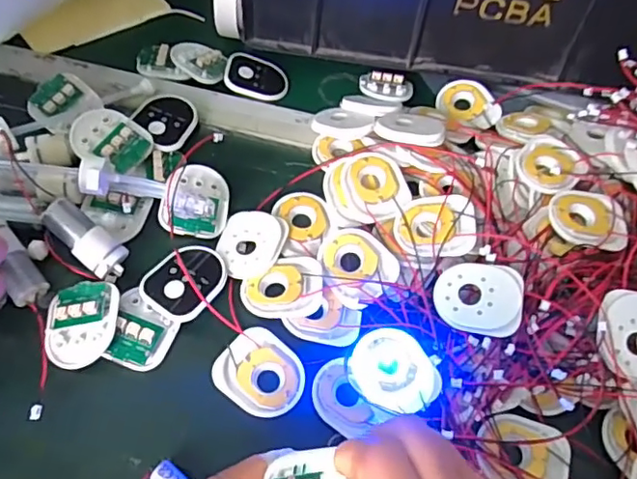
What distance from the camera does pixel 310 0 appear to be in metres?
0.482

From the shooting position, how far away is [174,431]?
349mm

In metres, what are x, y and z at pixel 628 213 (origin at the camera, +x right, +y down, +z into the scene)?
(0.233, -0.019, 0.422)

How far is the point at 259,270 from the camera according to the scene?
403 millimetres

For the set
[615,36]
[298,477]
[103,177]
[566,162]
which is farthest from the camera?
[615,36]

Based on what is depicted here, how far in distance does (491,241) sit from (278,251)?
0.154 m

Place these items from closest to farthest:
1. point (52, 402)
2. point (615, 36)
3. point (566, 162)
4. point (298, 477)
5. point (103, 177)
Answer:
point (298, 477)
point (52, 402)
point (103, 177)
point (566, 162)
point (615, 36)

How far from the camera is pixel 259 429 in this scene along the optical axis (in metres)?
0.358

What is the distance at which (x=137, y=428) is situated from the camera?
1.141 feet

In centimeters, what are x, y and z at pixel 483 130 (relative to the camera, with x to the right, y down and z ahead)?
(14.7, -9.7, 50.2)

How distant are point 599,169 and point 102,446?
0.408 m

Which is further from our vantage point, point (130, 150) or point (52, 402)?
point (130, 150)

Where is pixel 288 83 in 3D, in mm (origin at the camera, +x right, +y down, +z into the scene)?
(-28, -146, 525)

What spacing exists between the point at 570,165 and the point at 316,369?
254 mm

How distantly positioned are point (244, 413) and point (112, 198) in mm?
189

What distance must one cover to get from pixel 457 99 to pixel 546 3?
0.105 m

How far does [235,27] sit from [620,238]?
37.2 centimetres

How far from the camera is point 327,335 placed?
39.1 cm

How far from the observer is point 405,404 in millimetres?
358

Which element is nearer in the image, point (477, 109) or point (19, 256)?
point (19, 256)

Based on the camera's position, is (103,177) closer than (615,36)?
Yes

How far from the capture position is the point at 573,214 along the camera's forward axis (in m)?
0.425

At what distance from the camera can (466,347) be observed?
14.99 inches
